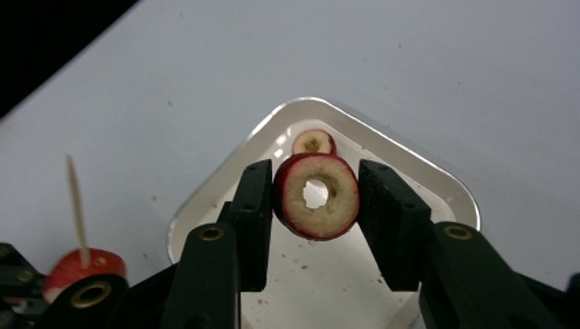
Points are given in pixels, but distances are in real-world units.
Euclidean pixel (475, 89)–pixel (225, 107) ... 0.192 metres
3D dist pixel (238, 228) to pixel (569, 235) ... 0.172 metres
depth order pixel (475, 89) vs pixel (569, 235) - farther ... pixel (475, 89)
measured depth of pixel (225, 107) ... 0.262 metres
camera distance difference pixel (562, 196) vs pixel (238, 228) ... 0.084 metres
viewer distance to pixel (344, 176) ... 0.080 metres
distance from pixel (344, 176) to pixel (562, 196) ... 0.150 metres
estimated depth of pixel (177, 180) ... 0.243 metres
